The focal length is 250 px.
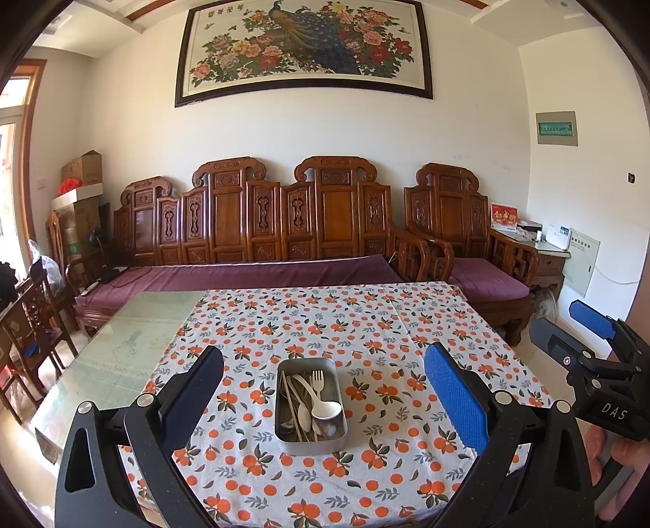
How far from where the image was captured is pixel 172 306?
811 millimetres

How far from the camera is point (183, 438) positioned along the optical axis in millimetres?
66

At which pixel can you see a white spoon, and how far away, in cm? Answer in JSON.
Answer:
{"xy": [326, 409], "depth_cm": 42.4}

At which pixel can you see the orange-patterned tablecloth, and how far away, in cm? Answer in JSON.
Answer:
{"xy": [366, 325], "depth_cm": 72.4}

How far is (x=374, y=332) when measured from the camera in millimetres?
696

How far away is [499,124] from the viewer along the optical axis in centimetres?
136.0

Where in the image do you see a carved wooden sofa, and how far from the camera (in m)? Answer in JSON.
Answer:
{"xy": [259, 227], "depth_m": 1.527}

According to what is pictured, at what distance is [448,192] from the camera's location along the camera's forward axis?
1524mm

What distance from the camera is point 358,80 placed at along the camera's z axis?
126.4 cm

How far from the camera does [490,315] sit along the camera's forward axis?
110.1 centimetres

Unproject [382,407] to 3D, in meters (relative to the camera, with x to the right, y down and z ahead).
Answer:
(0.118, 0.268, 0.453)

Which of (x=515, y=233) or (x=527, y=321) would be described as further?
(x=515, y=233)

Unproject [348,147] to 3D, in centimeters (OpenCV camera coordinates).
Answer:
(15.3, -83.3, 146.1)

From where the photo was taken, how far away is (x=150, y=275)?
133.7 centimetres

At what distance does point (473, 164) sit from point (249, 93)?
5.487 feet

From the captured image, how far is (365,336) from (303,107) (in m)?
1.446

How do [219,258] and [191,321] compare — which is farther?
[219,258]

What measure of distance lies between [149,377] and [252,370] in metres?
0.283

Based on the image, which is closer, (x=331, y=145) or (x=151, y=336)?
(x=151, y=336)

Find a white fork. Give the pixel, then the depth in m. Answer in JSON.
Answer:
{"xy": [317, 379], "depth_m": 0.514}

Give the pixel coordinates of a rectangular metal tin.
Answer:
(310, 441)

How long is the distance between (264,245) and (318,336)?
3.309ft
